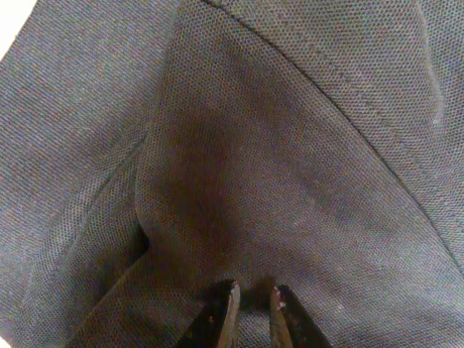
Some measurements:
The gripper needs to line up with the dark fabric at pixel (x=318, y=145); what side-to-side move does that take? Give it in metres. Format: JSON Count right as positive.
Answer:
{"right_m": 0.019}
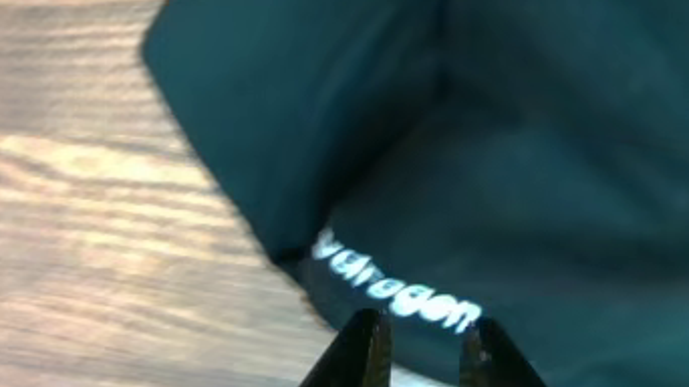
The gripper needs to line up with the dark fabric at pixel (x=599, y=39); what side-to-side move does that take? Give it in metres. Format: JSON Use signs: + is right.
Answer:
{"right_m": 0.050}
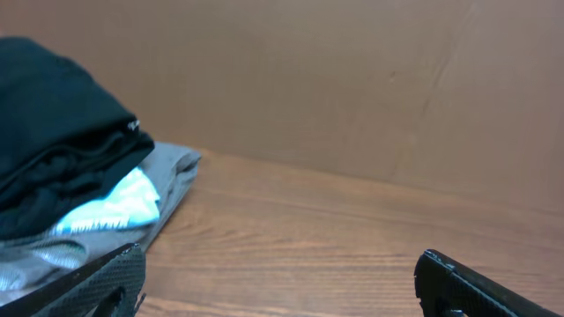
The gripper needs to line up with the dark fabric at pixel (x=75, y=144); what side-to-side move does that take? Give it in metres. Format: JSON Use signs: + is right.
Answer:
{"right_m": -0.201}
